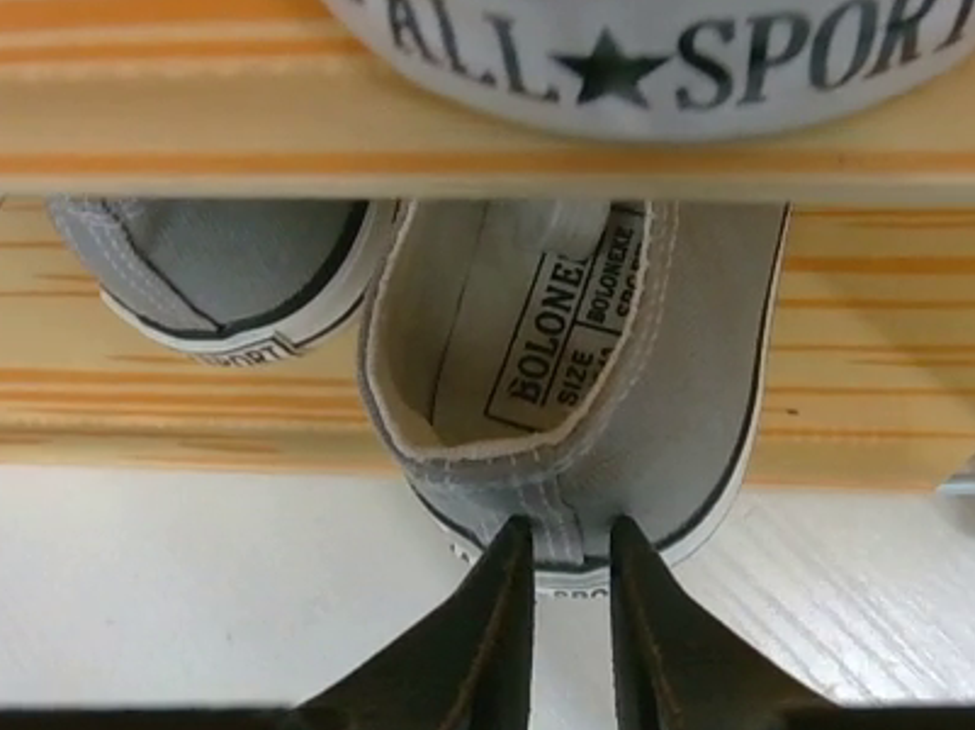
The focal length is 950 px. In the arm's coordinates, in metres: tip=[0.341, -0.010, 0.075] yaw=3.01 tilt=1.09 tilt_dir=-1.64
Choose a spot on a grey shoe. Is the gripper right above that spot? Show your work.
Grey shoe: at (502, 363)
Where the gripper would land: (569, 541)
Gap right in the picture ≈ -0.010 m
Gap up in the picture ≈ 0.027 m
Picture right, in the arm's axes = (cos(yaw), sin(yaw)) = (cos(3.01), sin(3.01)) = (-0.991, 0.131)
Picture up, in the arm's axes = (-sin(yaw), cos(yaw)) = (-0.131, -0.991)
Move = gap right × picture right + gap up × picture up = -0.010 × (-0.991, 0.131) + 0.027 × (-0.131, -0.991) = (0.006, -0.028) m
New position = tip + move = (0.341, -0.010) + (0.006, -0.028) = (0.347, -0.038) m
Distance to move = √(0.006² + (-0.028)²) = 0.029 m
Lined up (within 0.02 m)? 0.029 ≥ 0.02, so no
